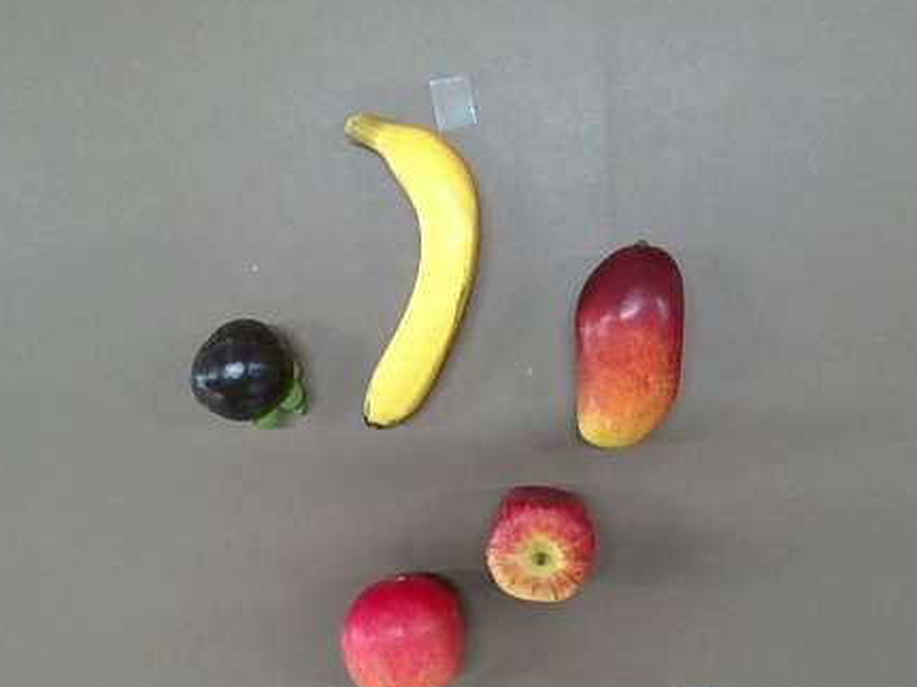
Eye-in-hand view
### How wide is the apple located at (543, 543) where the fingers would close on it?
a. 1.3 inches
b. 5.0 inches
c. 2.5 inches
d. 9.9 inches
c.

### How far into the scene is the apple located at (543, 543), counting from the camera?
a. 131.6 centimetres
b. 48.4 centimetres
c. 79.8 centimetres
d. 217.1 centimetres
b.

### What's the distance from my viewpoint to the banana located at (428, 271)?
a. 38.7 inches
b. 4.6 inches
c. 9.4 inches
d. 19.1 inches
d.

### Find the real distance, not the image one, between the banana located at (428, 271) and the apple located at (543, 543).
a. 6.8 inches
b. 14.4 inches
a.

